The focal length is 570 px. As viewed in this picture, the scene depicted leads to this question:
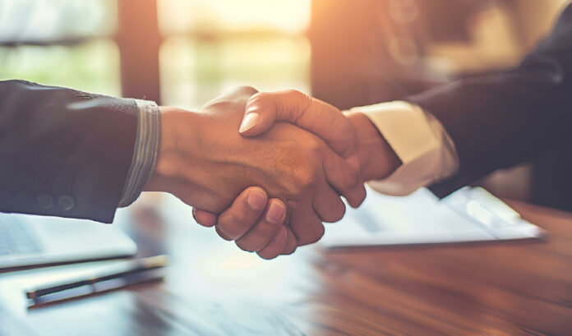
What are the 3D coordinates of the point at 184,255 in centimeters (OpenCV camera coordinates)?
(-14, 12, 81)

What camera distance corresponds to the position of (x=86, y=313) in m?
0.60

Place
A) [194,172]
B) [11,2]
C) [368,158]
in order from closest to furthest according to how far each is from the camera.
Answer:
[194,172], [368,158], [11,2]

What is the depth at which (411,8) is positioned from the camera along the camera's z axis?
12.1ft

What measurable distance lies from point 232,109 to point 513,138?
1.72ft

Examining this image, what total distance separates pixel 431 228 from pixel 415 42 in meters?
2.87

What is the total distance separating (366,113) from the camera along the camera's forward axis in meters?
1.04

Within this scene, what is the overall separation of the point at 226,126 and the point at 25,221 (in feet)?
1.29

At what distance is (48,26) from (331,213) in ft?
9.39

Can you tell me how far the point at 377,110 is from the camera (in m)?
1.04

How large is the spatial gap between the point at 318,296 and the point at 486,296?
19 cm

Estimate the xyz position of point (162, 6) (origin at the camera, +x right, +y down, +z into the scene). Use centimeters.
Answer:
(-73, -95, 338)

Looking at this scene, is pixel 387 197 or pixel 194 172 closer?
pixel 194 172

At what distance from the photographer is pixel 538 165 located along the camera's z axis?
215 cm

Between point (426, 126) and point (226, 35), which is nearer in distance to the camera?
point (426, 126)

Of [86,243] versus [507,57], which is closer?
[86,243]

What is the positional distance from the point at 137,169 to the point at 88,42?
2833mm

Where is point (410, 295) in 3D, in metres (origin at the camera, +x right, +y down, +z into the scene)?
(0.14, 0.15, 0.66)

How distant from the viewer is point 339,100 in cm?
368

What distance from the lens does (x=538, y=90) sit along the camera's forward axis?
3.52 ft

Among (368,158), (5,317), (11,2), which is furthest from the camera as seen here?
(11,2)

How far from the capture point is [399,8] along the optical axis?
143 inches

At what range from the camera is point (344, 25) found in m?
3.58
